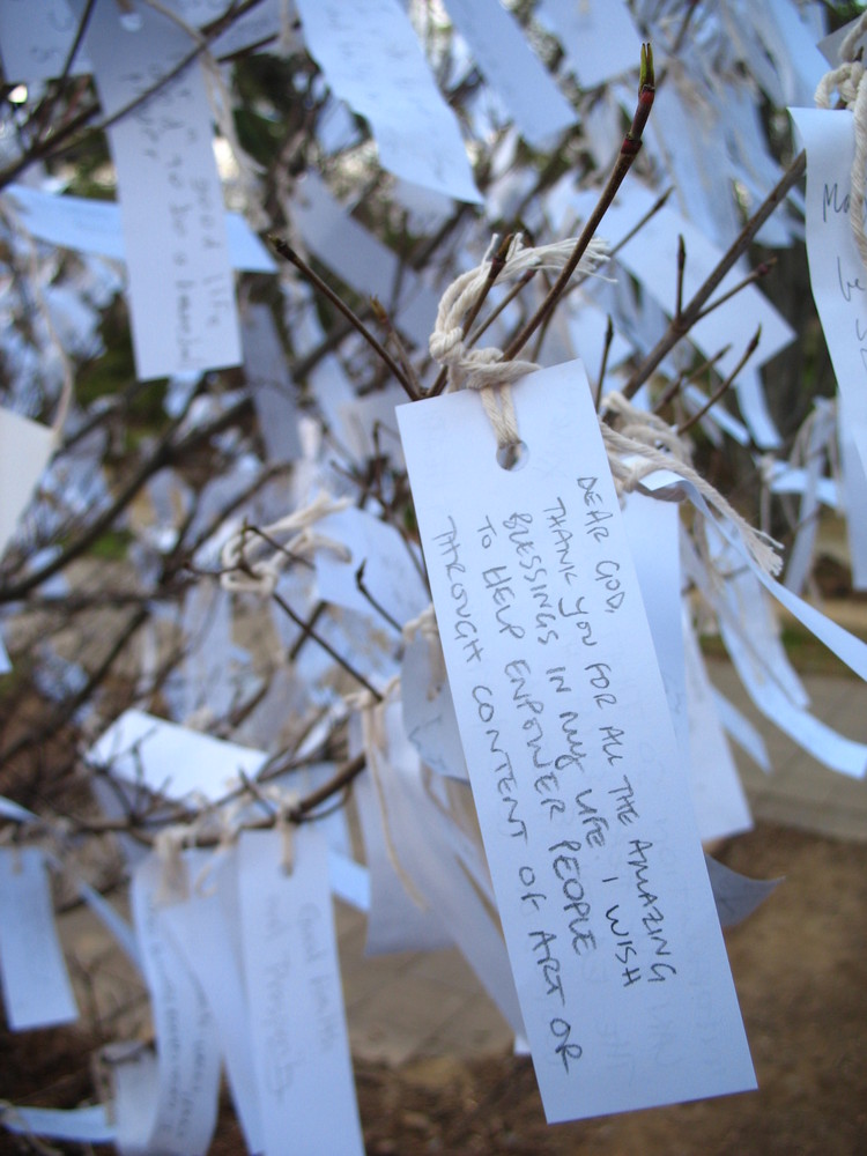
Question: What depth would a depth sensor at the camera report for the paper wish tag near [571, 755]? No need to be exact.
Answer: 250 millimeters

Question: How far off is the white string near [375, 768] from whoever took this picture? No need to be exact.
Answer: 356 millimeters

Question: From the camera, how far is pixel [460, 460]? No need to be exact.
Answer: 262 millimeters

Question: What is the direct line distance between pixel [585, 467] and the white string near [375, 768]? No need to be exact.
Answer: 129 millimeters

Question: From the brown twig near [600, 208], how far is pixel [460, 460]? No need to be exact.
Answer: 55 millimeters

Question: Tell me the distance from the viewpoint to the brown twig near [600, 208]. No need to be exact.
Answer: 245 millimeters

Question: Looking at this photo, would you say pixel [585, 467] is nearer to the camera than pixel [446, 173]? Return a boolean.
Answer: True

Question: Estimate the camera's range to pixel [191, 346]. No need to be exact.
Answer: 397 millimeters

